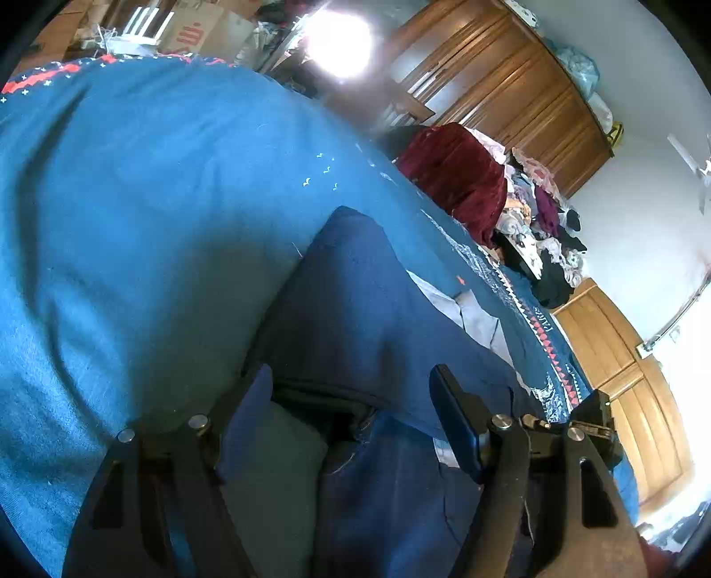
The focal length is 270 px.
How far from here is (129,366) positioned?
0.228ft

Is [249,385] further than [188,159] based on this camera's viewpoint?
No

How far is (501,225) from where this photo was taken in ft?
4.98

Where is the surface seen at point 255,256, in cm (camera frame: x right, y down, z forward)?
(-5.9, -2.3, 15.3)

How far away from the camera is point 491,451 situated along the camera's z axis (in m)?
0.06

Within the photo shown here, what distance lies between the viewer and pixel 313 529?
7.7 cm

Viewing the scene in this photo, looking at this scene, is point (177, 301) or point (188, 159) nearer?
point (177, 301)

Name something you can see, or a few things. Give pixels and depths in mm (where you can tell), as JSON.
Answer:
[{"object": "blue bedspread", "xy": [147, 186], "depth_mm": 114}, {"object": "white woven word", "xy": [541, 316]}, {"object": "cardboard box", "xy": [195, 26]}]

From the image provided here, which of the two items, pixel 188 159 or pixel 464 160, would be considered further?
pixel 464 160

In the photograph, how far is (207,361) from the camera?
0.10 meters

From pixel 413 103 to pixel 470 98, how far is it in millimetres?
455

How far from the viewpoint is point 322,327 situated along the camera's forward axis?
0.477ft

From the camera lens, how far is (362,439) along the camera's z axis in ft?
0.40

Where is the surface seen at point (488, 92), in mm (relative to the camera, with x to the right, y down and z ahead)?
(985, -1512, 1422)

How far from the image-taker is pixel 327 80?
159.8cm

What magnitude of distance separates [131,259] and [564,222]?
2.33 meters

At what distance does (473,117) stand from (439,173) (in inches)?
31.09

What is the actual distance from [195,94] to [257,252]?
23.3 centimetres
